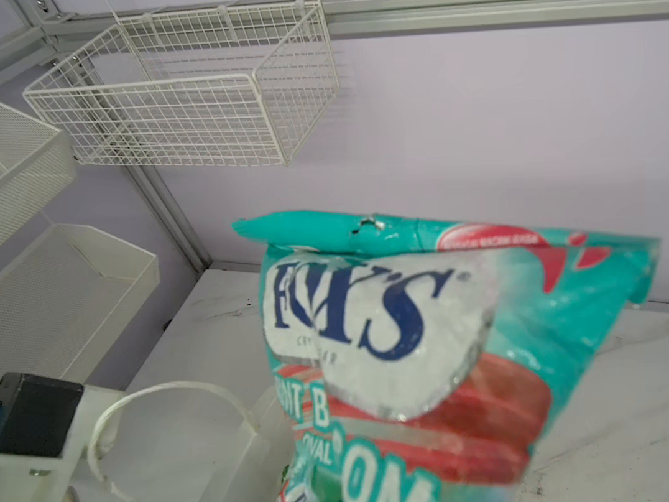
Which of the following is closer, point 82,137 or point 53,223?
point 82,137

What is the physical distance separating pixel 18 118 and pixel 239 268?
41.2 centimetres

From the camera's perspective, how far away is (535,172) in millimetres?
502

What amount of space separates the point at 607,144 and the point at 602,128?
0.79 inches

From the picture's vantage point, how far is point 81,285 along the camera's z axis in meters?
0.649

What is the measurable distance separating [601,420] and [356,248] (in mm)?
524

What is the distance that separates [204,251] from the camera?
87.5 cm

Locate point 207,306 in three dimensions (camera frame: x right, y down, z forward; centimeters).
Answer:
(-21.8, 9.5, 78.0)

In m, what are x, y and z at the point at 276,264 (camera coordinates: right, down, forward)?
(-0.013, 0.003, 0.099)

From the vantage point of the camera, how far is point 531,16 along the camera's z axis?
38.0cm

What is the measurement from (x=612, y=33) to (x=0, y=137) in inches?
25.02

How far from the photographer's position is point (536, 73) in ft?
1.410

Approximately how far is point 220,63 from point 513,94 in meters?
0.355

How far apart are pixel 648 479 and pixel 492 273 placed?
1.713 feet

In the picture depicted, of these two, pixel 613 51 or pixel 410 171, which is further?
pixel 410 171

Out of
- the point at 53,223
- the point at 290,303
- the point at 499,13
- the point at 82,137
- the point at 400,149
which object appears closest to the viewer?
the point at 290,303

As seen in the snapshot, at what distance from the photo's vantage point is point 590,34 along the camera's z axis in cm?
38.7

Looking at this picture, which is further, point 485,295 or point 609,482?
point 609,482

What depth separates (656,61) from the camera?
14.91 inches

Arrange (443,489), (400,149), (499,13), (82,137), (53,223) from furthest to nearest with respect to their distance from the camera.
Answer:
1. (53,223)
2. (400,149)
3. (82,137)
4. (499,13)
5. (443,489)

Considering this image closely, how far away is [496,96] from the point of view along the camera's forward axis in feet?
1.517

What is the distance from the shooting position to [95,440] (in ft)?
0.688

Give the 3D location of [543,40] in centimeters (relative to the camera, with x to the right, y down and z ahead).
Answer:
(21.1, -19.7, 40.9)
